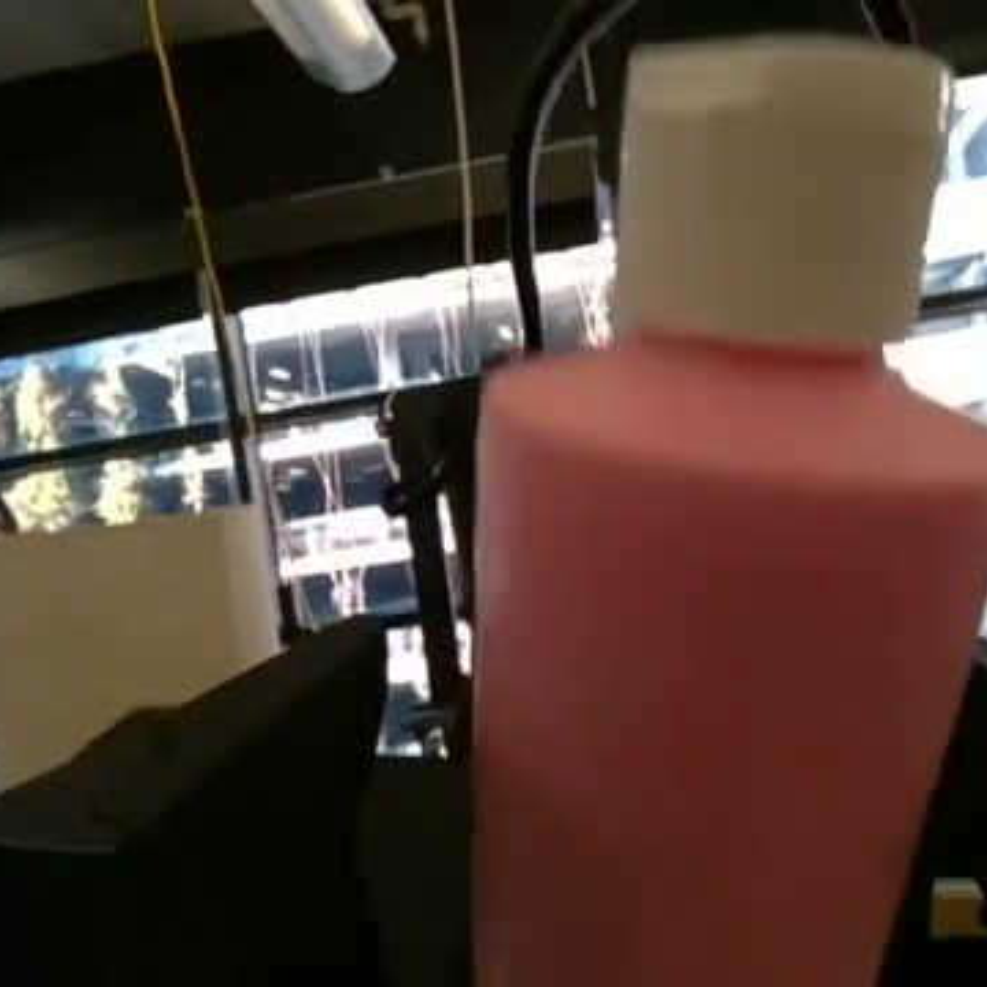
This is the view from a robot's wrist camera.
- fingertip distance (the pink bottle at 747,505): 5.0 cm
